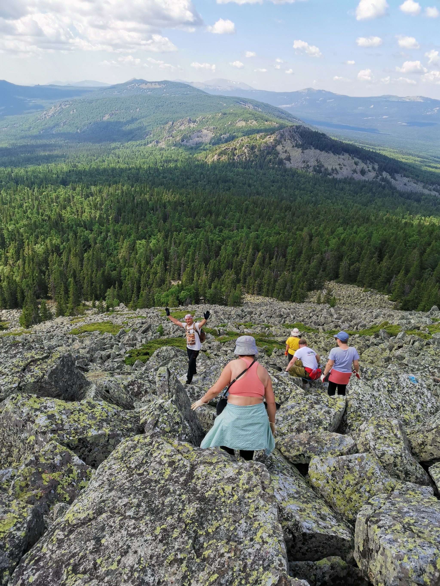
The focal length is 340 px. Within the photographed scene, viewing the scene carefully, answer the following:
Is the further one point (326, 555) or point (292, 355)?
point (292, 355)

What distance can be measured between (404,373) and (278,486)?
43.8 ft

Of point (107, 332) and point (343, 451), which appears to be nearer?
point (343, 451)

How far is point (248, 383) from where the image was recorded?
8773mm

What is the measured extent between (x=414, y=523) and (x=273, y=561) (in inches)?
121

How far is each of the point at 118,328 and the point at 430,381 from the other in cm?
5554

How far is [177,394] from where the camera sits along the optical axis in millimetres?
12281

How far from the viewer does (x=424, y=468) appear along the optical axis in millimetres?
11305

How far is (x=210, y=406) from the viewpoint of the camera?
13.2m

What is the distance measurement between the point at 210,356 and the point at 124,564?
25.1 m

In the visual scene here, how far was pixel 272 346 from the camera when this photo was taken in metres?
41.5

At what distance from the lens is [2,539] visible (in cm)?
664

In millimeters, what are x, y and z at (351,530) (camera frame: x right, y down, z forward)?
(3114, 5637, 7953)

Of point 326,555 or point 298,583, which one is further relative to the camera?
point 326,555

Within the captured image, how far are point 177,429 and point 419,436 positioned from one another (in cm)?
860

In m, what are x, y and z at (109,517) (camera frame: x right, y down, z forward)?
(-2.33, 4.71, 7.03)

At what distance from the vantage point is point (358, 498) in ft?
28.9

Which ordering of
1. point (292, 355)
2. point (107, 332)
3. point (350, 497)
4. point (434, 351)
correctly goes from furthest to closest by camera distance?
point (107, 332) > point (434, 351) > point (292, 355) > point (350, 497)

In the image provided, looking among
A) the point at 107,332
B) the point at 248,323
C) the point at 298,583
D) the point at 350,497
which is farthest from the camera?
the point at 248,323

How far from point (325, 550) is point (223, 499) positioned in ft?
8.15

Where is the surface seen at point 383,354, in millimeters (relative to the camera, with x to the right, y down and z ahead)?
(15698, 5891, 32281)

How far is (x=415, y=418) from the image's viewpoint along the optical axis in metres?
15.8

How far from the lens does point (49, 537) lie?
681 cm
